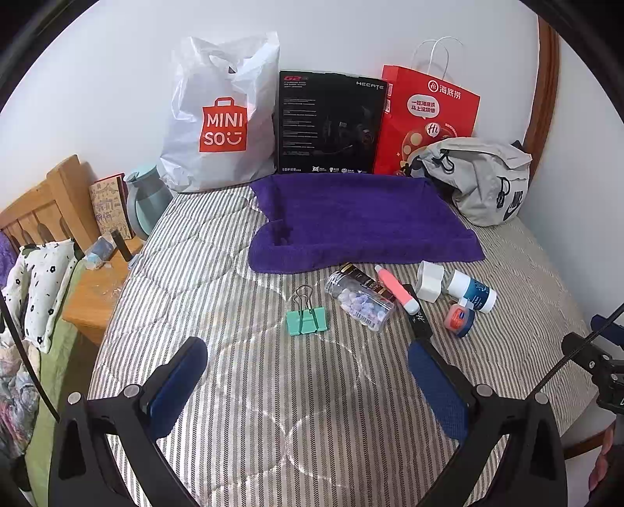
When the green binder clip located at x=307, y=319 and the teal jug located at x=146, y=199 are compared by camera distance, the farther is the teal jug.
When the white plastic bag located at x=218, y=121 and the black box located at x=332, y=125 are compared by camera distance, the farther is the black box.
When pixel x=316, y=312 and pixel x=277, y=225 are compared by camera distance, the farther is pixel x=277, y=225.
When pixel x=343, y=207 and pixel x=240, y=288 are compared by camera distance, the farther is pixel x=343, y=207.
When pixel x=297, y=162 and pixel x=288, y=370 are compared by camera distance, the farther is pixel x=297, y=162.
